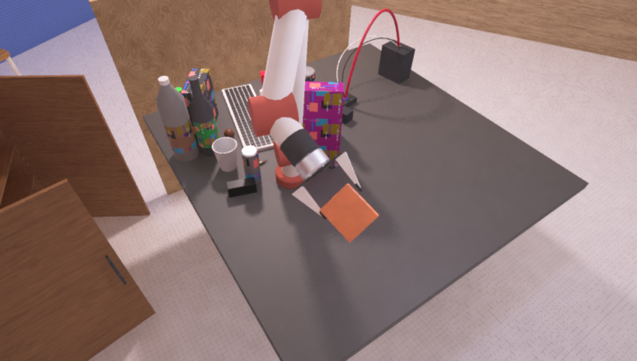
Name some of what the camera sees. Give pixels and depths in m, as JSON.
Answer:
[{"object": "keyboard", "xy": [242, 116], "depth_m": 1.526}, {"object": "bottle", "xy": [203, 118], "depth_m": 1.265}, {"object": "can", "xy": [251, 162], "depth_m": 1.218}, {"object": "block", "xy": [241, 186], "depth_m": 1.230}]

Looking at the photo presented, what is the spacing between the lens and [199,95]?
1.229 metres

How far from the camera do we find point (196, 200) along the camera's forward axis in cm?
124.1

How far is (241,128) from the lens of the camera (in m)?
1.476

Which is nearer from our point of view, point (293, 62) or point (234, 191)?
point (293, 62)

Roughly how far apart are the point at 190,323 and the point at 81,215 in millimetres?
726

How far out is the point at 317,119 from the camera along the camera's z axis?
123.3cm

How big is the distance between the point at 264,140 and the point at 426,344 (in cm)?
107.7

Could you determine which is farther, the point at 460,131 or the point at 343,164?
the point at 460,131

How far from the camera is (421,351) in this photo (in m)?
1.571

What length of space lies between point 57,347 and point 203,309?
535mm

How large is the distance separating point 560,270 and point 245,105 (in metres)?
1.686

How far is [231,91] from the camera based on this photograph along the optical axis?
1.650m

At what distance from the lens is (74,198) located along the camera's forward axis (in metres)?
1.098

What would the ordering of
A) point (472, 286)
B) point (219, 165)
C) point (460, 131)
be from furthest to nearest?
point (472, 286), point (460, 131), point (219, 165)

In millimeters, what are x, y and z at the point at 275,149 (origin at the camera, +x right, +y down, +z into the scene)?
(-140, -101, 1229)

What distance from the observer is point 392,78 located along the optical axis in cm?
175.1

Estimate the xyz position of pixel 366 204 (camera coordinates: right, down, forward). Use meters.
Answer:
(0.097, 0.048, 0.774)
